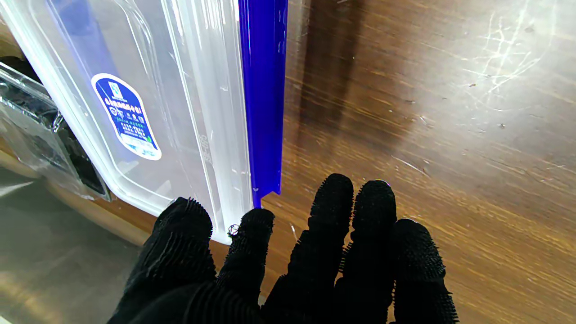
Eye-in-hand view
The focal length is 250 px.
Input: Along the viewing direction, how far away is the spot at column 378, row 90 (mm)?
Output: 144 millimeters, roughly.
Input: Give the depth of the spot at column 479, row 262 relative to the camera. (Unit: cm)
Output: 19.4 centimeters from the camera.
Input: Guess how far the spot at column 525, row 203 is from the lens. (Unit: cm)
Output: Roughly 15.0 centimeters.
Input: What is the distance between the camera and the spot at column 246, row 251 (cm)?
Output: Somewhere near 12.7 centimeters.
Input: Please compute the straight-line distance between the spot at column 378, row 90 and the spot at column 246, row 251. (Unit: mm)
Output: approx 117 millimeters
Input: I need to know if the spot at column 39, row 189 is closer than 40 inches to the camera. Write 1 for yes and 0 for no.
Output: 1
